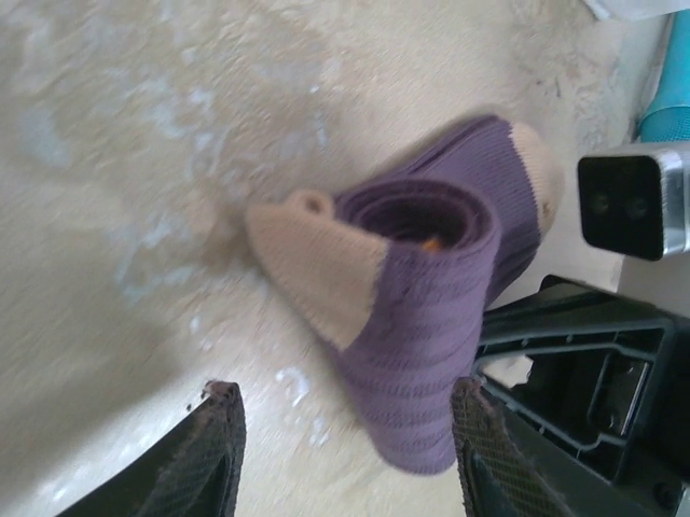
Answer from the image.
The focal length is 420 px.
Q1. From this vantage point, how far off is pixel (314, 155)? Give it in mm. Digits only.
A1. 126

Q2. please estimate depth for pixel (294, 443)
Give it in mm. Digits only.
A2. 134

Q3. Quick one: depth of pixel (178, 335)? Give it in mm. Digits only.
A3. 104

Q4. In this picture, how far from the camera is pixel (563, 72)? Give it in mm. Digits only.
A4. 243

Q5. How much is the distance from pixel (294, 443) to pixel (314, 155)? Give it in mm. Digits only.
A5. 91

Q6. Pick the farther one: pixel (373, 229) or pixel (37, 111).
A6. pixel (373, 229)

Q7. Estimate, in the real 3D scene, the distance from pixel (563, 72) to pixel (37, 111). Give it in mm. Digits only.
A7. 262

